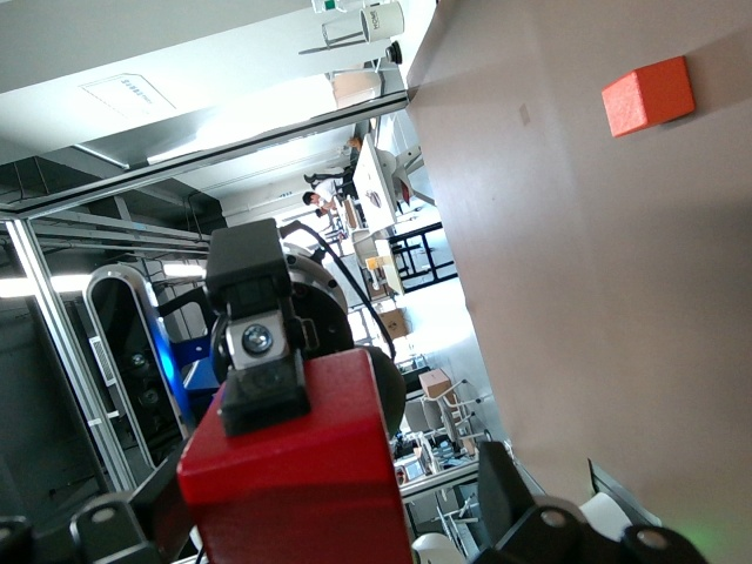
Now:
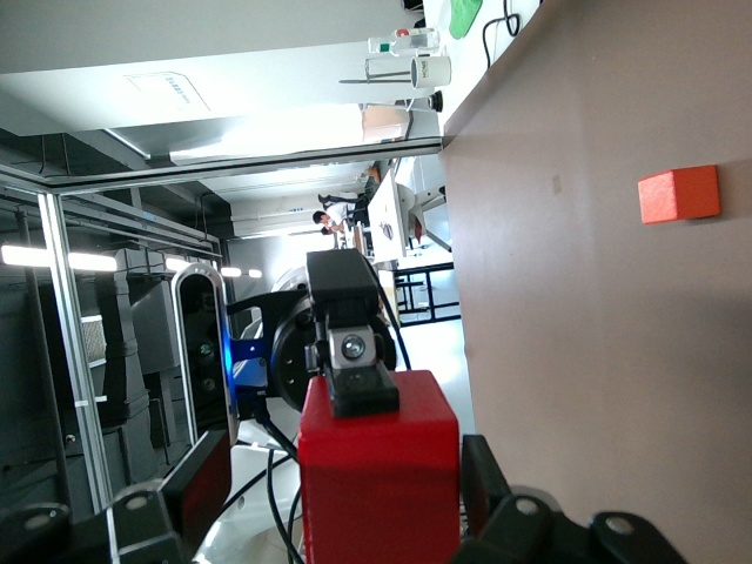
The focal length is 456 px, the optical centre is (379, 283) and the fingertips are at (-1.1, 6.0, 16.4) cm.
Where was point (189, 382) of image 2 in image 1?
[127, 398]
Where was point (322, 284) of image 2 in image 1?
[218, 269]
